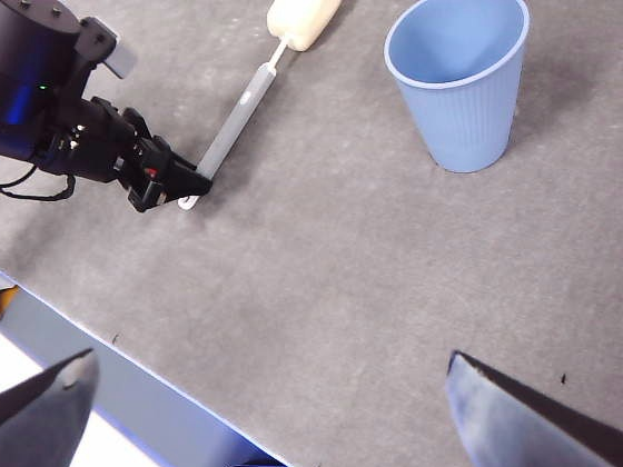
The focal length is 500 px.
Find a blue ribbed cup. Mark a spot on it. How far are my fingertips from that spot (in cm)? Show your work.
Where the fingertips would meet: at (275, 362), depth ≈ 13.4 cm
Blue ribbed cup: at (453, 50), depth ≈ 34.9 cm
Forward = object depth − fingertip depth = 34.9 − 13.4 = 21.5 cm
Right of the fingertips ≈ 12.3 cm
Down from the fingertips ≈ -17.5 cm
Total distance = √(forward² + right² + down²) = √(21.5² + 12.3² + (-17.5)²) = 30.3 cm
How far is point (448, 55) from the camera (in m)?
0.352
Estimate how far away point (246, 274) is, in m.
0.425
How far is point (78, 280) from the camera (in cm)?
50.5
